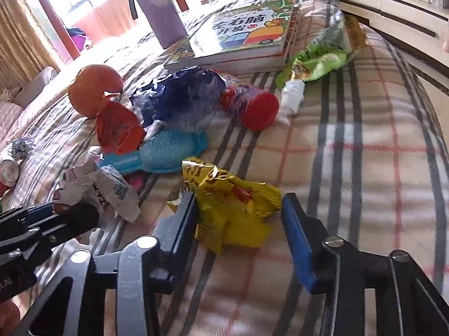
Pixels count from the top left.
On which side should I place a label so it stays clear of the green snack bag @ x=342, y=40, right or left?

left

For the part of the green snack bag @ x=342, y=40 to be kept by the crop, which half of the frame should be trimmed off, left or right?

left

